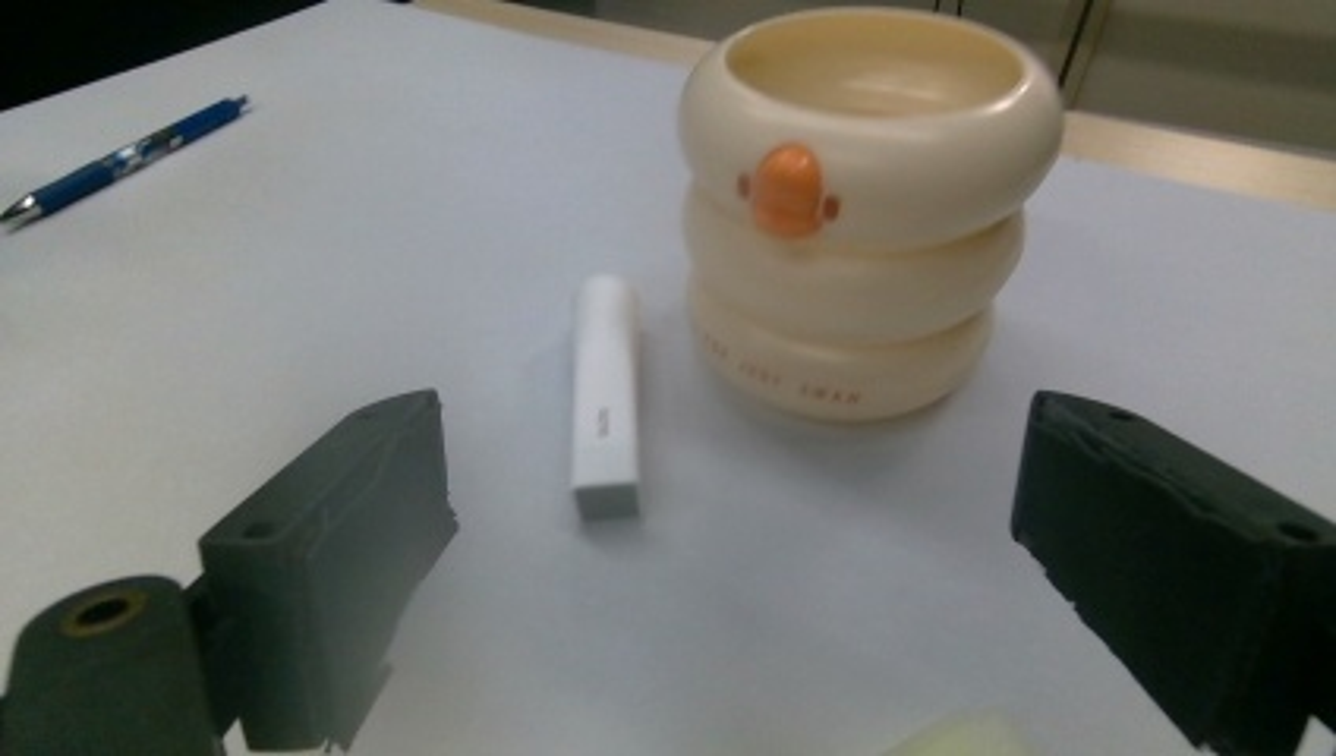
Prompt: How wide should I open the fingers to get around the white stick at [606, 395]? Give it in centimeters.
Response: Roughly 1.9 centimeters

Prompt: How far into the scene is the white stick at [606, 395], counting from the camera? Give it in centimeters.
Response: Roughly 20.7 centimeters

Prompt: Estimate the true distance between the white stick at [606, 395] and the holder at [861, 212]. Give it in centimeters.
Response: Roughly 9.0 centimeters

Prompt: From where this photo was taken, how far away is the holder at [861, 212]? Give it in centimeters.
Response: Roughly 16.1 centimeters

